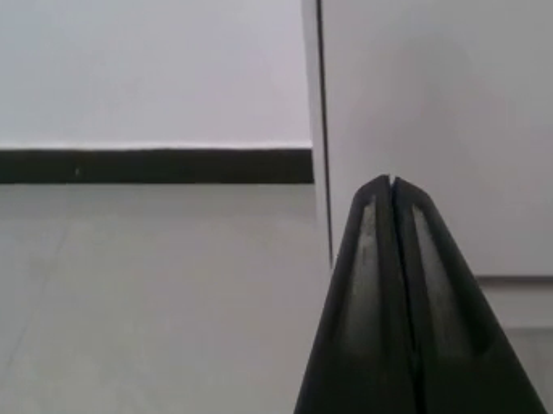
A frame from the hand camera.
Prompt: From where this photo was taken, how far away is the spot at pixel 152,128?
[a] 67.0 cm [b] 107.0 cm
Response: a

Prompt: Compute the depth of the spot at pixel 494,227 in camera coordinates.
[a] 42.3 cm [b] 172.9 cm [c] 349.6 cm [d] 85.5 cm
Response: a

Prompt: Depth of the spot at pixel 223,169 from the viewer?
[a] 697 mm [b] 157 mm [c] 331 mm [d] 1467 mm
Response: a

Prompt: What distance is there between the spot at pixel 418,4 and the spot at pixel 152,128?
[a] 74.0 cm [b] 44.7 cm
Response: b

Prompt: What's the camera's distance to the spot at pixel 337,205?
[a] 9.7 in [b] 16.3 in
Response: b

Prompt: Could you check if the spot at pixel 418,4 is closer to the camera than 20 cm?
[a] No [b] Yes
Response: a

